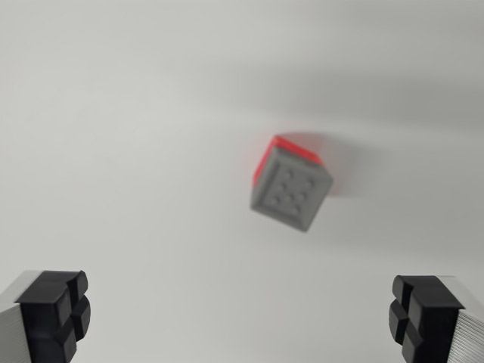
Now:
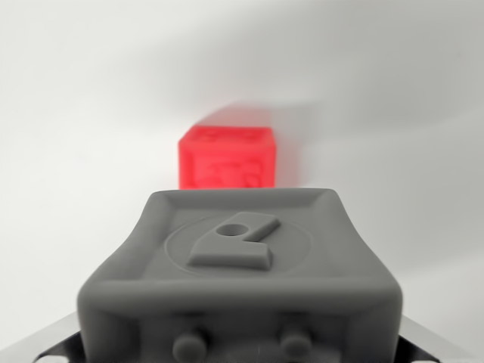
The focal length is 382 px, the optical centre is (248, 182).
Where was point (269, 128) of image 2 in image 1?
[317, 155]
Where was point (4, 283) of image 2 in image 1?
[113, 176]
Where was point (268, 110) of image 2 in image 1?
[321, 145]
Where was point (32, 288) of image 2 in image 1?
[129, 187]
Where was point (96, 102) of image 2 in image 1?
[229, 97]
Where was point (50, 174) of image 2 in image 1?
[180, 124]
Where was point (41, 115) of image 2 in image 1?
[194, 90]
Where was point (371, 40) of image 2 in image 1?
[392, 133]
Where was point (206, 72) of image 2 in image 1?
[298, 109]
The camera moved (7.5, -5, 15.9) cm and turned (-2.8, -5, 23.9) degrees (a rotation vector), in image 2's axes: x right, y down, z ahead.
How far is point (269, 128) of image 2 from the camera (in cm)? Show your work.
Same point in image 1: (317, 155)
Lens distortion: small
Without the rotation = (317, 155) rotated by (2.8, 5, -23.9) degrees = (330, 103)
Parallax in x = 330 - 269 = 61 px
Pixels from centre = 330 - 248 = 82 px
Depth = (focal length * move right - pixels from centre * move ahead) / parallax = (382 * 7.5 - 82 * 15.9) / 61 = (2865 - 1303.8) / 61 = 1561.2 / 61 = 25.6 cm
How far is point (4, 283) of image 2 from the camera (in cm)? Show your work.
Same point in image 1: (113, 176)
Lens distortion: small
Without the rotation = (113, 176) rotated by (2.8, 5, -23.9) degrees = (154, 205)
Parallax in x = 154 - 4 = 150 px
Pixels from centre = 154 - 248 = -94 px
Depth = (focal length * move right - pixels from centre * move ahead) / parallax = (382 * 7.5 - (-94) * 15.9) / 150 = (2865 - (-1494.6)) / 150 = 4359.6 / 150 = 29.1 cm
